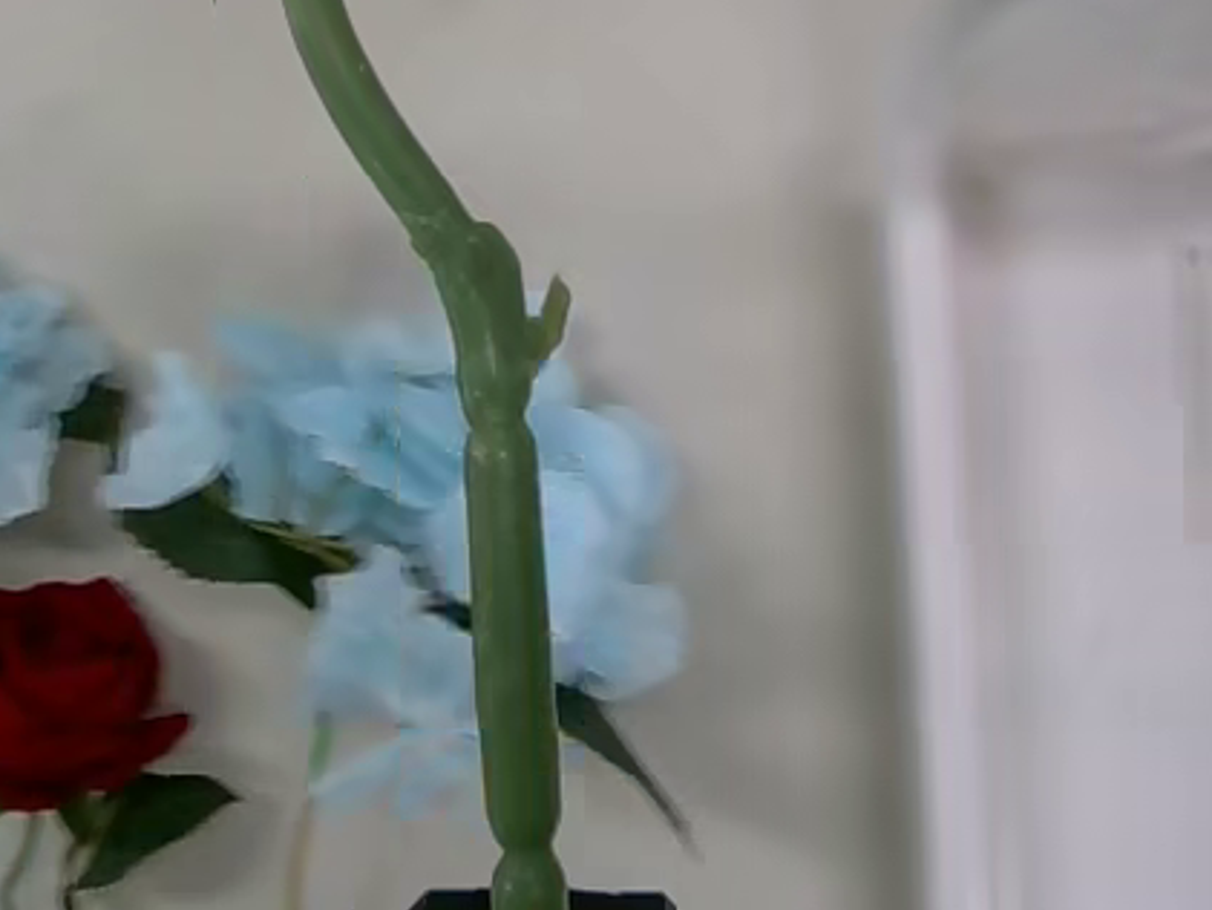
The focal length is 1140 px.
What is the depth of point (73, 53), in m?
0.428
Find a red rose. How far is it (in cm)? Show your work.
Position in the image: (41, 695)
Endpoints: (40, 586), (61, 801)
Size in pixels = √((61 - 40)² + (801 - 586)²) = 216 px
Actual size ≈ 7.5 cm
Depth = focal length × actual size / size in pixels = 1140 × 7.5 / 216 = 39.6 cm
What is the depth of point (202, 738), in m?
0.420
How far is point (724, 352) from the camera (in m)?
0.338
